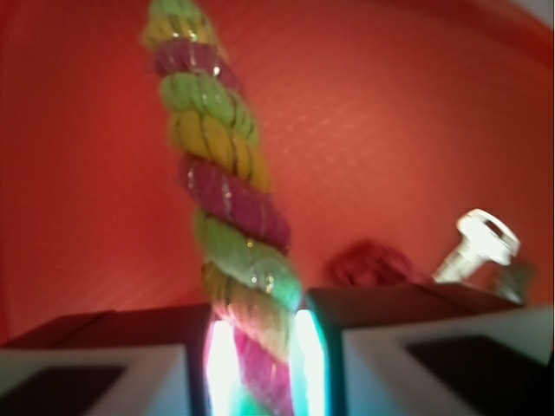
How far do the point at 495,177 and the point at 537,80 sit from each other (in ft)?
0.186

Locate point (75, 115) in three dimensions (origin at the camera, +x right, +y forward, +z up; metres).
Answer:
(-0.094, 0.137, 0.048)

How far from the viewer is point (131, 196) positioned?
14.7cm

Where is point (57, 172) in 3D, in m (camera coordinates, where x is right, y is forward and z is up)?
(-0.108, 0.144, 0.021)

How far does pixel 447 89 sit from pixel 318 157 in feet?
0.235

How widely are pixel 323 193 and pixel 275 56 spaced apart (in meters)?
0.070

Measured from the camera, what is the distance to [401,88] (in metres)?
0.134

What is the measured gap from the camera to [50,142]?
140 mm

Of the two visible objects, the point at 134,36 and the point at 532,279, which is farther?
the point at 532,279

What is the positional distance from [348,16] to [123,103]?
11.4cm

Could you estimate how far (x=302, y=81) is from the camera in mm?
134

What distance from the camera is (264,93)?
0.135m

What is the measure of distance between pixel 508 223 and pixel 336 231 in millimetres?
100

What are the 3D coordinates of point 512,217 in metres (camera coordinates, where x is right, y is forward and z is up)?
(0.141, 0.150, -0.003)

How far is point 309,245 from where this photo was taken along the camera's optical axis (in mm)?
154

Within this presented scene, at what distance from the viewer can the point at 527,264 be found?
0.157m

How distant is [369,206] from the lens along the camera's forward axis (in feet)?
0.487

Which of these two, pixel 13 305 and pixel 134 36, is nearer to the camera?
pixel 134 36

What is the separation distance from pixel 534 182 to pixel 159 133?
20.4 centimetres

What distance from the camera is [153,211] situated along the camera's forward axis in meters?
0.149
